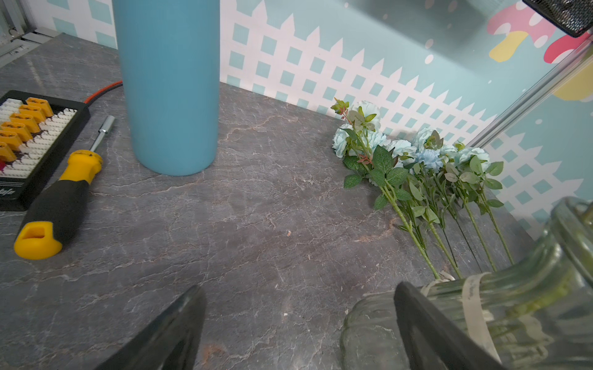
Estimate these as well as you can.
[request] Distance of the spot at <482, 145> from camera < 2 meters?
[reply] Yep.
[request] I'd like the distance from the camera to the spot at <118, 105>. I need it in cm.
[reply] Roughly 30.6 centimeters.
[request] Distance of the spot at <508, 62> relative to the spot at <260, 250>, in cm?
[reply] Roughly 80.2 centimeters.
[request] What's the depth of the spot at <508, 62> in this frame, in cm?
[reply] Roughly 57.2 centimeters.
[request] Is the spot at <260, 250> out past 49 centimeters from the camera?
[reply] Nope.
